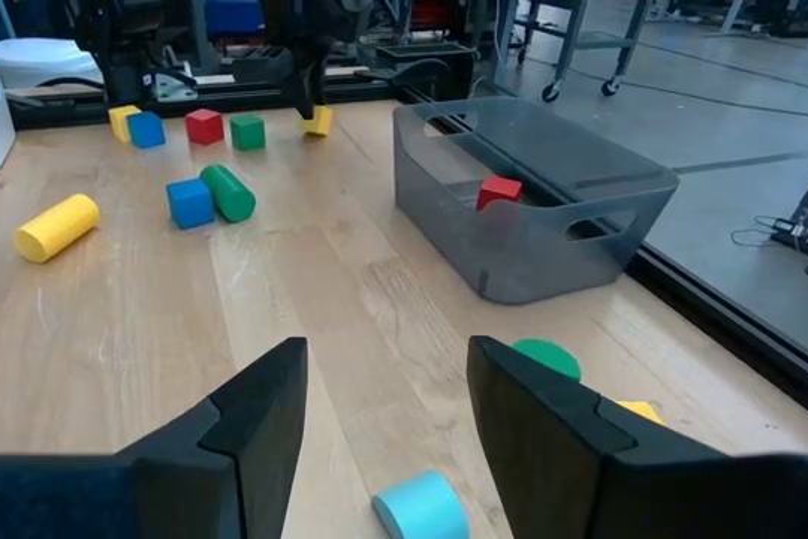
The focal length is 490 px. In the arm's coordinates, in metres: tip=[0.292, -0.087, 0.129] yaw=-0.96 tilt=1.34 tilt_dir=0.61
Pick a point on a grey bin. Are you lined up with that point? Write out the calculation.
Grey bin: pixel (530, 253)
Where the gripper would land if it went straight down: below the image
Gap right in the image ~ 0.108 m
Gap up in the image ~ 0.183 m
Image right, in the arm's axes = (cos(yaw), sin(yaw)) = (cos(-0.96), sin(-0.96)) = (0.574, -0.819)
Image up, in the arm's axes = (-sin(yaw), cos(yaw)) = (0.819, 0.574)
Move = gap right * image right + gap up * image up = 0.108 * (0.574, -0.819) + 0.183 * (0.819, 0.574) = (0.212, 0.017) m
Target = tip + move = (0.292, -0.087) + (0.212, 0.017) = (0.504, -0.070) m
Length of the move = sqrt(0.212**2 + 0.017**2) = 0.213 m
Lined up (within 0.02 m)? 0.213 >= 0.02, so no
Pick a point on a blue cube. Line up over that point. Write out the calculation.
Blue cube: pixel (187, 193)
Where the gripper would land if it went straight down: below the image
Gap right in the image ~ -0.139 m
Gap up in the image ~ 0.286 m
Image right, in the arm's axes = (cos(yaw), sin(yaw)) = (cos(-0.96), sin(-0.96)) = (0.574, -0.819)
Image up, in the arm's axes = (-sin(yaw), cos(yaw)) = (0.819, 0.574)
Move = gap right * image right + gap up * image up = -0.139 * (0.574, -0.819) + 0.286 * (0.819, 0.574) = (0.154, 0.278) m
Target = tip + move = (0.292, -0.087) + (0.154, 0.278) = (0.446, 0.191) m
Length of the move = sqrt(0.154**2 + 0.278**2) = 0.318 m
Lined up before moving (within 0.02 m)? 0.318 >= 0.02, so no
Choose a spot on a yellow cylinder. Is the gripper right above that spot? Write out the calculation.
Yellow cylinder: pixel (51, 231)
Where the gripper would land if it went straight down: below the image
Gap right in the image ~ -0.230 m
Gap up in the image ~ 0.236 m
Image right, in the arm's axes = (cos(yaw), sin(yaw)) = (cos(-0.96), sin(-0.96)) = (0.574, -0.819)
Image up, in the arm's axes = (-sin(yaw), cos(yaw)) = (0.819, 0.574)
Move = gap right * image right + gap up * image up = -0.230 * (0.574, -0.819) + 0.236 * (0.819, 0.574) = (0.061, 0.324) m
Target = tip + move = (0.292, -0.087) + (0.061, 0.324) = (0.353, 0.237) m
Length of the move = sqrt(0.061**2 + 0.324**2) = 0.330 m
Lined up (within 0.02 m)? 0.330 >= 0.02, so no
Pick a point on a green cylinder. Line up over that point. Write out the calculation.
Green cylinder: pixel (235, 201)
Where the gripper would land if it went straight down: below the image
Gap right in the image ~ -0.102 m
Gap up in the image ~ 0.291 m
Image right, in the arm's axes = (cos(yaw), sin(yaw)) = (cos(-0.96), sin(-0.96)) = (0.574, -0.819)
Image up, in the arm's axes = (-sin(yaw), cos(yaw)) = (0.819, 0.574)
Move = gap right * image right + gap up * image up = -0.102 * (0.574, -0.819) + 0.291 * (0.819, 0.574) = (0.180, 0.251) m
Target = tip + move = (0.292, -0.087) + (0.180, 0.251) = (0.472, 0.164) m
Length of the move = sqrt(0.180**2 + 0.251**2) = 0.309 m
Lined up before moving (within 0.02 m)? 0.309 >= 0.02, so no
